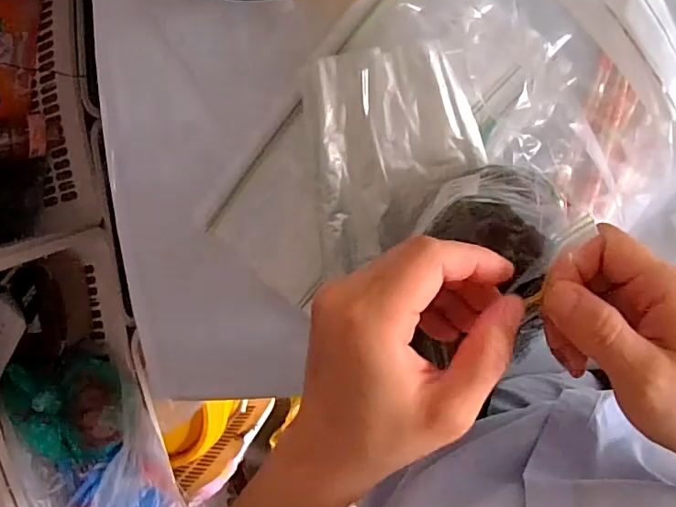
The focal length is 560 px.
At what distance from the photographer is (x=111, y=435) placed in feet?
2.565

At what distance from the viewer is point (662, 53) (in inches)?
9.32

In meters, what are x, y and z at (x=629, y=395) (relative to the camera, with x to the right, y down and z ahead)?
(0.118, 0.056, 0.201)

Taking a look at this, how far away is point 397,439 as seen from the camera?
22.1 cm

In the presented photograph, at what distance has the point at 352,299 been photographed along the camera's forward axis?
0.719 ft

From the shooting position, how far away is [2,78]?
0.732 metres

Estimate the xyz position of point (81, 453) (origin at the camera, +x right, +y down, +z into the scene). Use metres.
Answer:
(-0.417, 0.305, 0.790)

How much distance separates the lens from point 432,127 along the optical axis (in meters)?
0.374

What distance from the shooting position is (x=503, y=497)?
238 millimetres

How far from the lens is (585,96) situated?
1.177ft

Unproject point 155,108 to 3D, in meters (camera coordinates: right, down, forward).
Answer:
(-0.152, -0.123, 0.440)

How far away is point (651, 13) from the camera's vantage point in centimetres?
23.3
